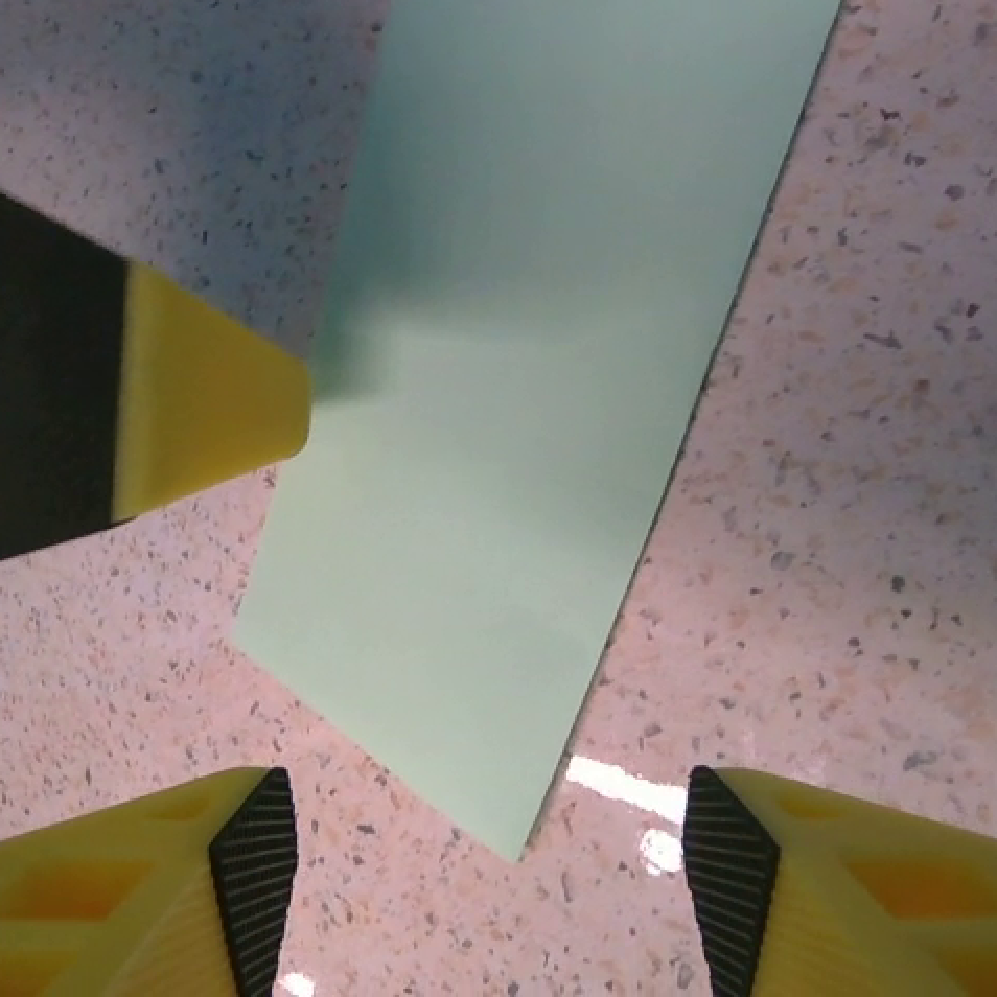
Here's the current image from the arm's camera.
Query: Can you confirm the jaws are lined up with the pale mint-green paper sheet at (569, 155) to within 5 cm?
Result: nope
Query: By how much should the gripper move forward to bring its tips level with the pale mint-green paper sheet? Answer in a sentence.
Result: Along the tool axis, the pale mint-green paper sheet sits beyond the tool tip by 10.0 cm.
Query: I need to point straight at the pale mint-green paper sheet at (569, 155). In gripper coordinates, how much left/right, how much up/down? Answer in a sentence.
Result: To line the gripper up with the pale mint-green paper sheet at (569, 155) in its own frame, it should move 1.6 cm to the right and 6.3 cm up.
